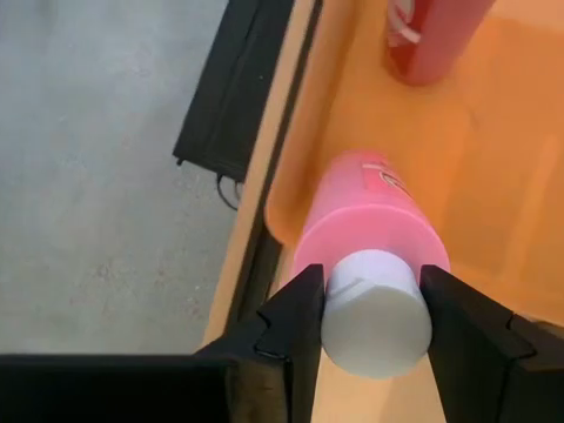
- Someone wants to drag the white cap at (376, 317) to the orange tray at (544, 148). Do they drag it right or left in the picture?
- Right
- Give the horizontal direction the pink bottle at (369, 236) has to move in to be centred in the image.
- Left
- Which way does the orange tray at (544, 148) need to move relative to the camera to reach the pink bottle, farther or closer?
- Closer
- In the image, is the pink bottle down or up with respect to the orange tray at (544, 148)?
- Down
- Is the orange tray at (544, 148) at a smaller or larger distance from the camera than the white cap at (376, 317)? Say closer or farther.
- Farther
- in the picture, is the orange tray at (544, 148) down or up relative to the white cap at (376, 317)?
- Up
